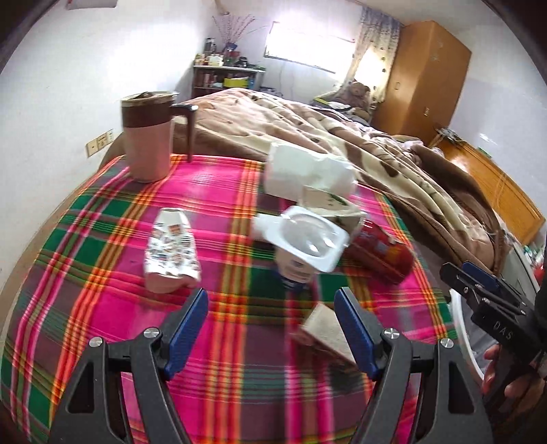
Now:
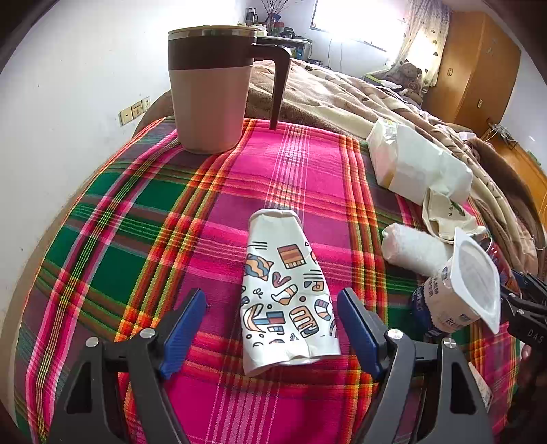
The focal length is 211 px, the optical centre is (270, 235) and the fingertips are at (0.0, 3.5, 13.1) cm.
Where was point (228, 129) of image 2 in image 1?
[160, 165]
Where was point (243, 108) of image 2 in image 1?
[169, 150]
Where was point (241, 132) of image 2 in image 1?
[170, 166]
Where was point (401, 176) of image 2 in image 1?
[274, 182]
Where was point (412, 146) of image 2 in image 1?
[289, 158]
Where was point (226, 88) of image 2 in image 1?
[157, 139]
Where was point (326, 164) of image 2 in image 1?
[224, 182]
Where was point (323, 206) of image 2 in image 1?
[215, 209]
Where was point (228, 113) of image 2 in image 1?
[159, 155]
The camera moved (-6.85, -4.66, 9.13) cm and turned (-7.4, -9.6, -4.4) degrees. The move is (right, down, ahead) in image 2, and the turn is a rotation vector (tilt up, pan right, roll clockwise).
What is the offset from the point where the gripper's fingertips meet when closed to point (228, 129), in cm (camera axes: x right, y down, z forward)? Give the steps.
Match in image 1: (160, 165)
Lens distortion: too large to triangulate
Depth ≈ 18.7 cm
Right of the camera ≈ -4.2 cm
Down from the camera ≈ -10.5 cm
From the fingertips = (right, down, depth) − fingertips = (-4.2, -10.5, 18.7) − (0.0, 3.5, 13.1) = (-4.2, -14.0, 5.6) cm
Between the fingers? no
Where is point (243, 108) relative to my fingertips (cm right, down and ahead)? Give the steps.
Match in image 1: (169, 150)
Lens distortion: too large to triangulate
Depth ≈ 18.4 cm
Right of the camera ≈ -2.7 cm
Down from the camera ≈ -12.9 cm
From the fingertips = (right, down, depth) − fingertips = (-2.7, -12.9, 18.4) − (0.0, 3.5, 13.1) = (-2.7, -16.4, 5.3) cm
Between the fingers? no
